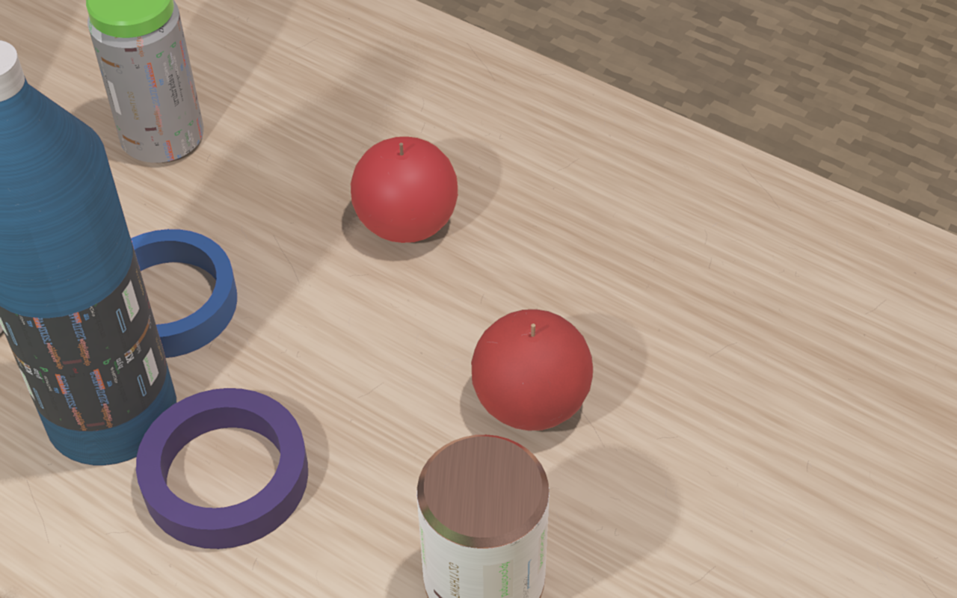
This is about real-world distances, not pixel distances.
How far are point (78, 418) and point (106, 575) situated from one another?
9.9 cm

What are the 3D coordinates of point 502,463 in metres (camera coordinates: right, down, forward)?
(0.013, 0.093, 0.835)

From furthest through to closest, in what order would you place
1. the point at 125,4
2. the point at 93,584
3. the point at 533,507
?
the point at 125,4
the point at 93,584
the point at 533,507

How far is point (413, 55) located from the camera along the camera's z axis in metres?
1.215

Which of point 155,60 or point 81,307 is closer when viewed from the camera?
point 81,307

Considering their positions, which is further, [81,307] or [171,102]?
[171,102]

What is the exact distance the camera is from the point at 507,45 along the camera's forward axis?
122.2cm

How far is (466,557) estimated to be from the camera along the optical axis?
81.6 centimetres

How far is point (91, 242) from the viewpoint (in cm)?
82.1

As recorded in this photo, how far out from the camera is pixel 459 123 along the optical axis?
45.84 inches

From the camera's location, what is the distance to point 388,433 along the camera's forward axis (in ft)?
3.216

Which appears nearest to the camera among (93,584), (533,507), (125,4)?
(533,507)

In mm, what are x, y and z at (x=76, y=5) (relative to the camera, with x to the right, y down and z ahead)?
(-341, -249, 1259)

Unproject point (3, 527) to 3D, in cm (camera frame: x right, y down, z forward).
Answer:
(-30.1, 14.5, 93.9)

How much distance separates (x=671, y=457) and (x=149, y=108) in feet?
1.500

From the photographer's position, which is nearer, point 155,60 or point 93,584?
point 93,584

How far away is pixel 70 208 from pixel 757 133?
64.53 inches

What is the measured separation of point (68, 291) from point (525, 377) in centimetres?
28.1

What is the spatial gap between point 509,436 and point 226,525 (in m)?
0.194

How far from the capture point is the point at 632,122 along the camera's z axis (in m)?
1.163

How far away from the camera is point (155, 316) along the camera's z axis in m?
1.045

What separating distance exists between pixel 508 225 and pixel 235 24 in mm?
321

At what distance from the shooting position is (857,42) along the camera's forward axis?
2.415 metres
